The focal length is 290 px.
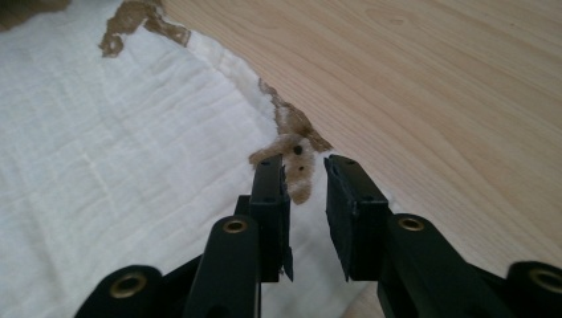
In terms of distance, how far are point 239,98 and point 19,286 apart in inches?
5.36

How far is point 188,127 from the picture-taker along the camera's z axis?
0.163 m

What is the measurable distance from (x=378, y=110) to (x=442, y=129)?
0.036 metres

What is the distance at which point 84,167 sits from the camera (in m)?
0.153

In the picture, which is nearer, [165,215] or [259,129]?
[165,215]

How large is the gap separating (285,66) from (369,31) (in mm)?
67

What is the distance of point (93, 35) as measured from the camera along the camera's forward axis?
0.207m

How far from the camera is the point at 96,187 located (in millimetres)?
147

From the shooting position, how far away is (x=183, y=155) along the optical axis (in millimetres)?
155

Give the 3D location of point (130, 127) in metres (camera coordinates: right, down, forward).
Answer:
(-0.086, -0.018, 0.164)

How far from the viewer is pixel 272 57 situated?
0.189 metres

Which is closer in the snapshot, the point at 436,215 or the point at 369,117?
the point at 436,215

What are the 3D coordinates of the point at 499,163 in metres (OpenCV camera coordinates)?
(0.113, 0.003, 0.147)

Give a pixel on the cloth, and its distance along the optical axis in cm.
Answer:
(100, 133), 16.3 cm

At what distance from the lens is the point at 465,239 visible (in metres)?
0.129

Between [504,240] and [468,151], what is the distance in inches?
1.83

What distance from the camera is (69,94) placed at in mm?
179

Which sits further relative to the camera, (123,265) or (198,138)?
(198,138)
